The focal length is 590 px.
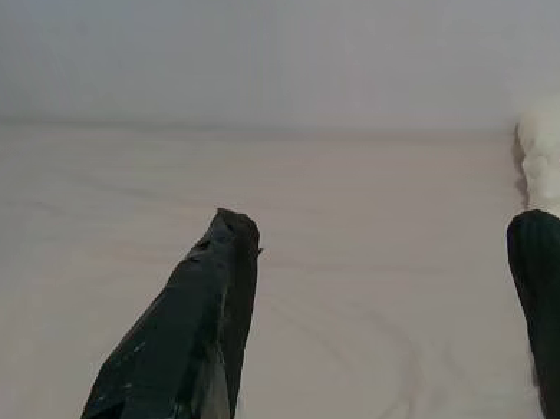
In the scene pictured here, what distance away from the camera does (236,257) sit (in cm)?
8.9

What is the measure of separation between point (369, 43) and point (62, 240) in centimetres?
53.8

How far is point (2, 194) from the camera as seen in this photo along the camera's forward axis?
3.110 ft

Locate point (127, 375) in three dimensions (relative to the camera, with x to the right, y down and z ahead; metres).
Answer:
(-0.017, 0.018, 0.068)

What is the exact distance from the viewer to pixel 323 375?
607 millimetres

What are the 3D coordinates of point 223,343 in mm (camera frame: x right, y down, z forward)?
(-7, 17, 78)

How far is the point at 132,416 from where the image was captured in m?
0.063

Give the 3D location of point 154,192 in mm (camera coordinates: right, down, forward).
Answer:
(-189, -26, 904)

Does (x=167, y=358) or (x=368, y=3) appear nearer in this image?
(x=167, y=358)

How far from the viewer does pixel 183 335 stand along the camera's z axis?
0.234 feet

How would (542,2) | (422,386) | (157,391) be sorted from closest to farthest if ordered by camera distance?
(157,391) < (422,386) < (542,2)

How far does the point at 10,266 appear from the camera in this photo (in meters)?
0.822

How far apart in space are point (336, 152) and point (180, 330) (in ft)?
2.903

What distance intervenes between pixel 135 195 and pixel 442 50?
51.9cm

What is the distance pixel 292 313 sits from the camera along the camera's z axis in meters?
0.683

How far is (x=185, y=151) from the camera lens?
994mm

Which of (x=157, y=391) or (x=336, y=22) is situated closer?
(x=157, y=391)

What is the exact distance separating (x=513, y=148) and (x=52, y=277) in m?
0.696

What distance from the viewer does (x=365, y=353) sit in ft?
2.040

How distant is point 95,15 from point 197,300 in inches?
39.36

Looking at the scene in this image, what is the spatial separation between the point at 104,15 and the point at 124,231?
0.380 metres

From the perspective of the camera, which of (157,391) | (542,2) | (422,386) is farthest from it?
(542,2)

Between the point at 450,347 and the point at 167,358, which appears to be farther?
the point at 450,347
